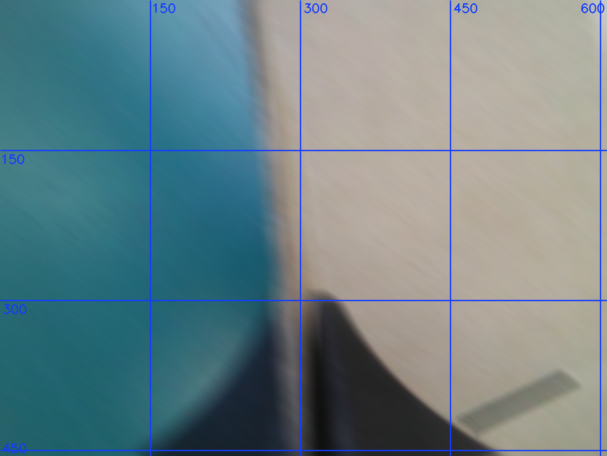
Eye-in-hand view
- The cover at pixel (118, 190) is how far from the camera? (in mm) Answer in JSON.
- {"answer_mm": 277}
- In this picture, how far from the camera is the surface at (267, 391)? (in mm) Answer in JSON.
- {"answer_mm": 78}
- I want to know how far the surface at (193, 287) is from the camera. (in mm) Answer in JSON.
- {"answer_mm": 275}
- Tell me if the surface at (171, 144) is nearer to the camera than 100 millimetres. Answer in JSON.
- {"answer": false}
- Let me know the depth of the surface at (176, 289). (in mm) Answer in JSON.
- {"answer_mm": 276}
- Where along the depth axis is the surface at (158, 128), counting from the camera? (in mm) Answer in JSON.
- {"answer_mm": 273}
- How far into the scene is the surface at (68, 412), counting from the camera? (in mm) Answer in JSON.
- {"answer_mm": 287}
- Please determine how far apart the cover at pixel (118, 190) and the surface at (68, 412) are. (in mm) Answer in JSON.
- {"answer_mm": 131}
